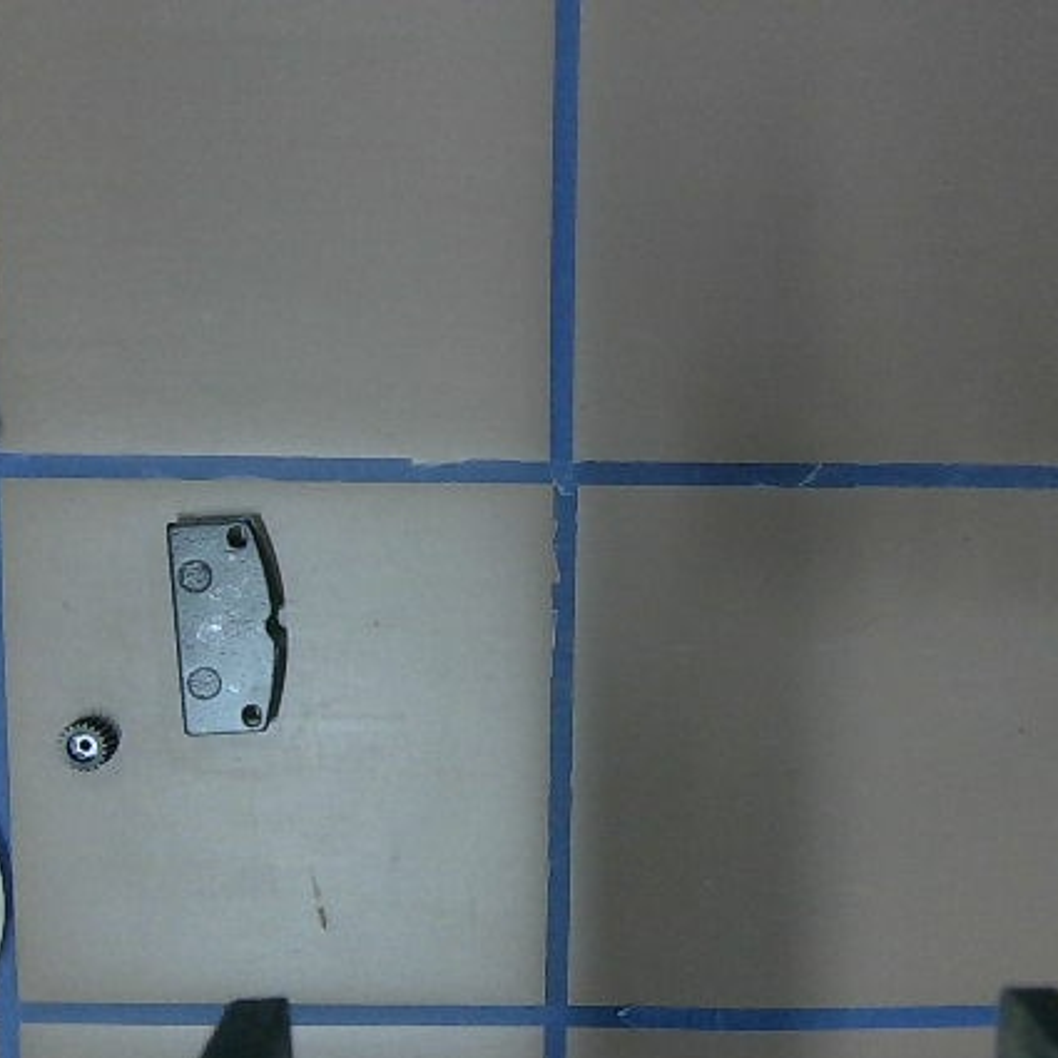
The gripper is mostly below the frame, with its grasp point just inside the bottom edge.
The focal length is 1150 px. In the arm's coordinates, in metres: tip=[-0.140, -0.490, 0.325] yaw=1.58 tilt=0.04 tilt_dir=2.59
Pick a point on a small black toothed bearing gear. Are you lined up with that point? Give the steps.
Small black toothed bearing gear: at (88, 740)
Spot straight below the gripper: (565, 676)
Error right in the picture ≈ -0.201 m
Error up in the picture ≈ -0.022 m
Picture right, in the arm's axes = (cos(yaw), sin(yaw)) = (cos(1.58), sin(1.58)) = (-0.009, 1.000)
Picture up, in the arm's axes = (-sin(yaw), cos(yaw)) = (-1.000, -0.009)
Move = error right × picture right + error up × picture up = -0.201 × (-0.009, 1.000) + (-0.022) × (-1.000, -0.009) = (0.024, -0.201) m
Goal = tip + move = (-0.140, -0.490) + (0.024, -0.201) = (-0.116, -0.691) m
Length of the move = √(0.024² + (-0.201)²) = 0.202 m
Lined up (within 0.02 m)? 0.202 ≥ 0.02, so no
